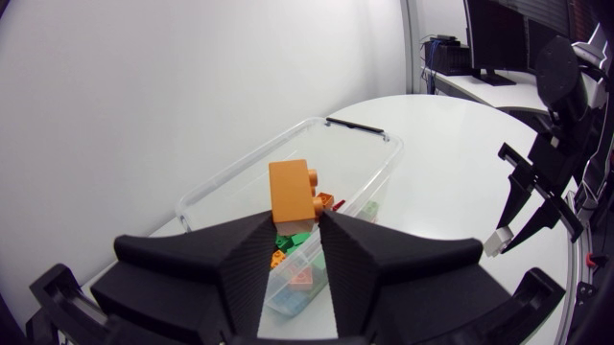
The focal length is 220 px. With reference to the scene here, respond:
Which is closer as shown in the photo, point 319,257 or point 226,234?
point 226,234

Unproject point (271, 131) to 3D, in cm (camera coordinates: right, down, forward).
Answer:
(-8.1, -7.6, 67.1)

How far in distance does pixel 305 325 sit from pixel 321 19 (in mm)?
859

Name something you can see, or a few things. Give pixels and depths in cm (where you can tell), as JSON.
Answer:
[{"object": "orange brick", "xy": [291, 192], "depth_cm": 9.6}, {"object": "clear container", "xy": [369, 134]}]

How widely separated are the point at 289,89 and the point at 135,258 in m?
0.676

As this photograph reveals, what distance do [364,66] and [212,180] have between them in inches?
35.21

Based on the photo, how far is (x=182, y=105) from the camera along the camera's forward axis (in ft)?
1.497

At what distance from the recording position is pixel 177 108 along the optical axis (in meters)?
0.449

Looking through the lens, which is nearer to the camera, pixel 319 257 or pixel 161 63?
pixel 319 257

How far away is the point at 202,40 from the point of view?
0.437 metres

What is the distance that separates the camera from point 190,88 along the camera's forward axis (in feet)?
1.498

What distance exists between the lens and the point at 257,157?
33.1 centimetres

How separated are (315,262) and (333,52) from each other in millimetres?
753

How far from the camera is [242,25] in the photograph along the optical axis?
0.492m

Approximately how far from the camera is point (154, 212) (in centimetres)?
46.2

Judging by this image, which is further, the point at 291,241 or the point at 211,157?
the point at 211,157

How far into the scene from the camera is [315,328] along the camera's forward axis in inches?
9.39

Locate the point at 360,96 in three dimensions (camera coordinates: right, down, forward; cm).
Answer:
(29.2, -28.2, 96.7)
